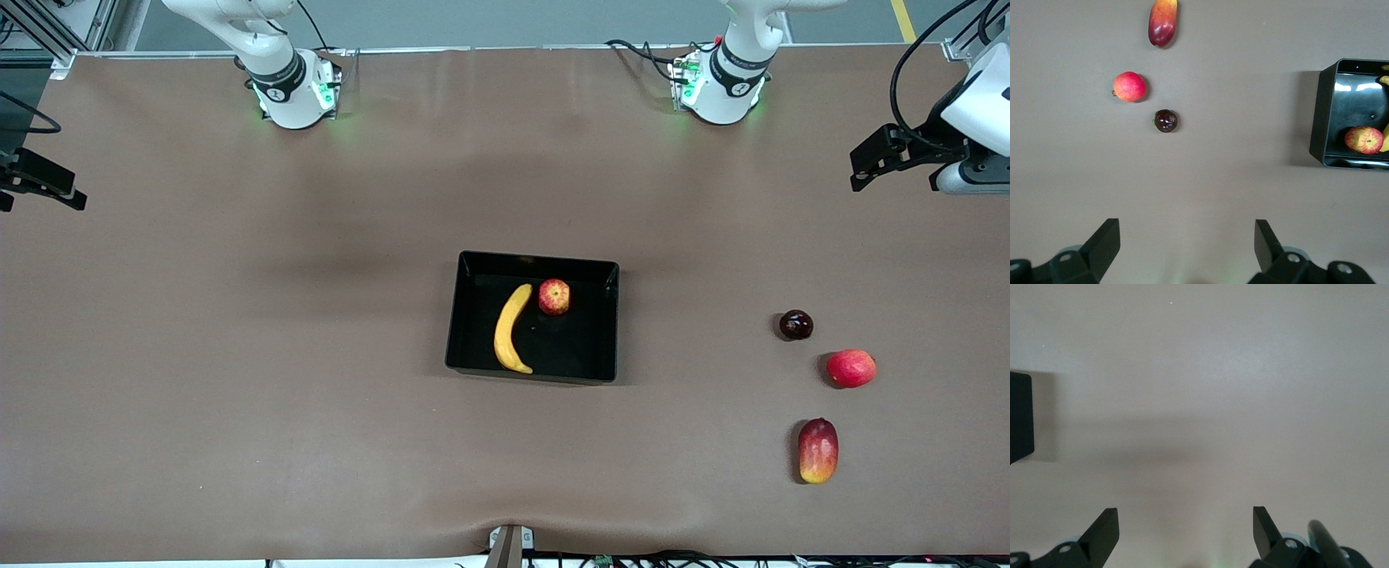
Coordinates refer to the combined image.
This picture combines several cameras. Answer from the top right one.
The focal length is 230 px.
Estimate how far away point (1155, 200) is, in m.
0.67
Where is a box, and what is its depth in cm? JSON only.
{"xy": [1319, 112], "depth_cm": 57.0}
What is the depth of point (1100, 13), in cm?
59.8
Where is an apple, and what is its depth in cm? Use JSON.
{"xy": [1364, 139], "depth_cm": 54.3}
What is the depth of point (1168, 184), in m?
0.66
